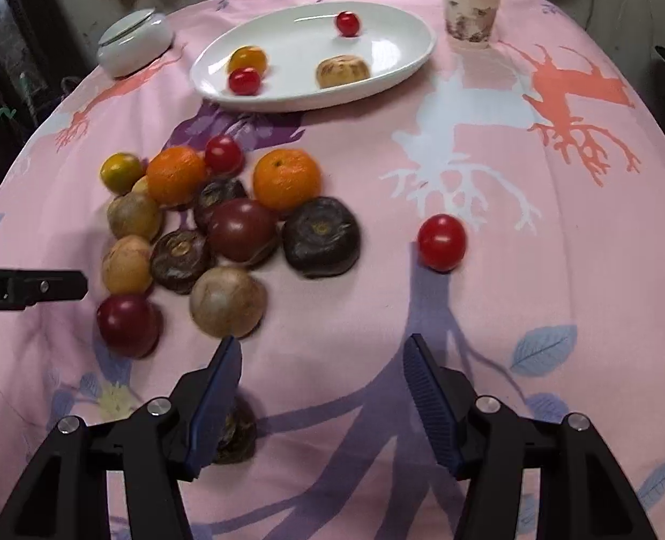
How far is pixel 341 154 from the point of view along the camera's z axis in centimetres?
23.2

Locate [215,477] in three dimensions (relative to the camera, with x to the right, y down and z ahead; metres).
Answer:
(-0.061, 0.111, 0.142)

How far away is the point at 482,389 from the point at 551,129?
0.21m

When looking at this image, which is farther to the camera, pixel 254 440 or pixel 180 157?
pixel 180 157

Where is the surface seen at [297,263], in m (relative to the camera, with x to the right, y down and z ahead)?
(-0.019, -0.003, 0.176)

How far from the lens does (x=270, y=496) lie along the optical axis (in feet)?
0.44

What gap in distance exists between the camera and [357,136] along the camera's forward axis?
23.9cm

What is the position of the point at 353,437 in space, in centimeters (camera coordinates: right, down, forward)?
(1.1, 8.2, 14.7)

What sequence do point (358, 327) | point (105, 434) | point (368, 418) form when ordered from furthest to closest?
point (358, 327) > point (368, 418) > point (105, 434)

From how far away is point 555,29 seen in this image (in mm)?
291

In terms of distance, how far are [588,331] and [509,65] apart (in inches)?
10.80

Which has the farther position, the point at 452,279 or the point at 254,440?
the point at 452,279

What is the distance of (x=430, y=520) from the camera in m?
0.12

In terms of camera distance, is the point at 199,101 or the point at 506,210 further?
the point at 199,101

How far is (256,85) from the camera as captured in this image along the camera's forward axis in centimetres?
26.4

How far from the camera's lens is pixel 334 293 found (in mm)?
184

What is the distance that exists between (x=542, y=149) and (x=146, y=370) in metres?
0.32

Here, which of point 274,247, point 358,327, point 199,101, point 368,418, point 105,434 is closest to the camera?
point 105,434

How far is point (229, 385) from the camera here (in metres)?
0.10

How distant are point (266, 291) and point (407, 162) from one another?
130mm

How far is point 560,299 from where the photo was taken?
157 millimetres

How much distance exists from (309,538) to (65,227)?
1.095 feet

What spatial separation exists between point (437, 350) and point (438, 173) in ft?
0.39
